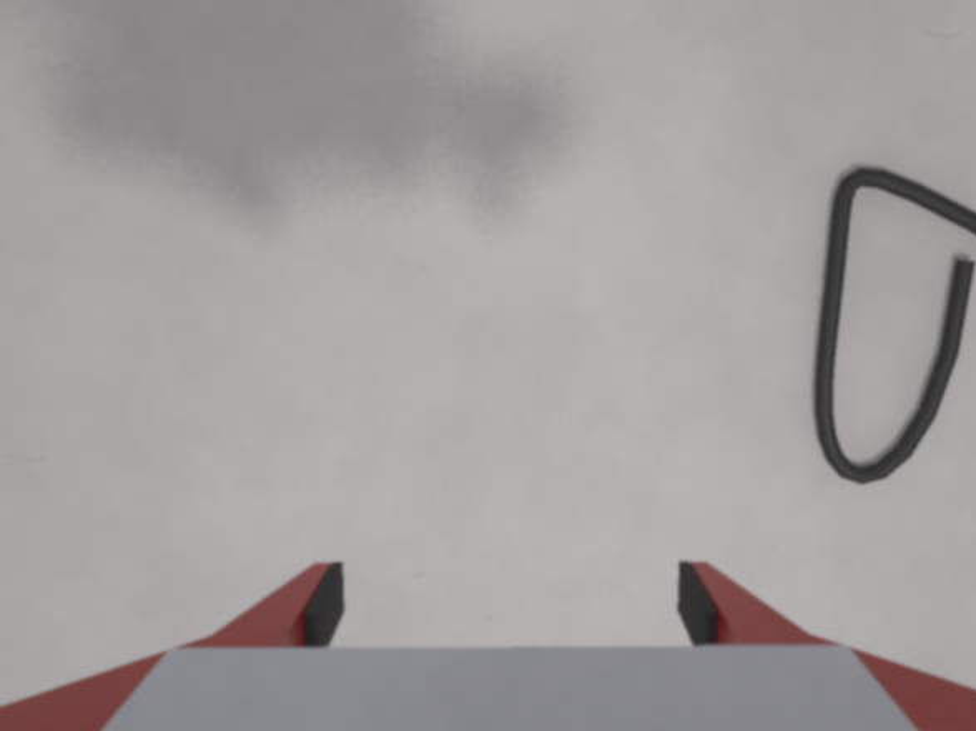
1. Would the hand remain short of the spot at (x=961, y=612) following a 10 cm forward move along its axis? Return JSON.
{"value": true}
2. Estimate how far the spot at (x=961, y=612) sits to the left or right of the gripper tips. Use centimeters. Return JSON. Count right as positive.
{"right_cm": 17.4}
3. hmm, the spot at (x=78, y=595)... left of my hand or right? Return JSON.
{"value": "left"}
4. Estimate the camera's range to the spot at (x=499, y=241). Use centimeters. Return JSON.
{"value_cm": 32.1}
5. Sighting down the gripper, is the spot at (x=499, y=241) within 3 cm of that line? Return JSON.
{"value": false}
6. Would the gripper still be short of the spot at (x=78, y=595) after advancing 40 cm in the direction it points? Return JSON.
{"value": false}
